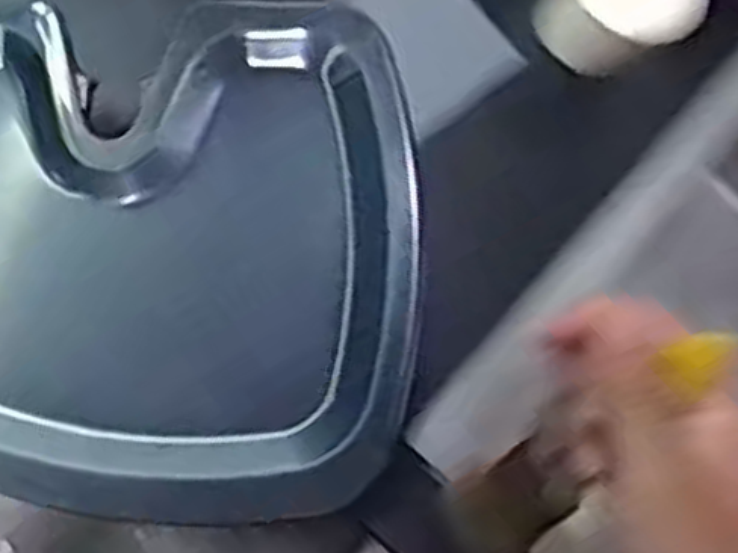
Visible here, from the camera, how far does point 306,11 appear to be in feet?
1.342

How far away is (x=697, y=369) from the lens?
0.463 meters

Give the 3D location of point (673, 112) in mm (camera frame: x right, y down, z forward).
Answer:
(210, -122, 875)

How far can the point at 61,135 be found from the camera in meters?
0.437

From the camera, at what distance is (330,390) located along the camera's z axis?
0.412 m

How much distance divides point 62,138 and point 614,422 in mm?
241

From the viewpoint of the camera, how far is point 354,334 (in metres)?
0.410

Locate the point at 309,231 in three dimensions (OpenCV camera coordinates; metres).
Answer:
(-0.024, -0.017, 0.421)

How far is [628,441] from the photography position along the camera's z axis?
18.07 inches

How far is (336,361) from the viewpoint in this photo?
1.349 feet

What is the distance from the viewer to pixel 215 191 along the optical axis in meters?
0.431

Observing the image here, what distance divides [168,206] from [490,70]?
36.5cm

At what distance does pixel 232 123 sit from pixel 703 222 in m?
0.643

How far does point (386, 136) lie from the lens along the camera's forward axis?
0.412 metres

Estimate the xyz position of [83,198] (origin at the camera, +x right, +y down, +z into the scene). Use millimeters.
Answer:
(-116, -32, 437)

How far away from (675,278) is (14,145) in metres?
0.717

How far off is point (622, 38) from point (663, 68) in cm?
15.9
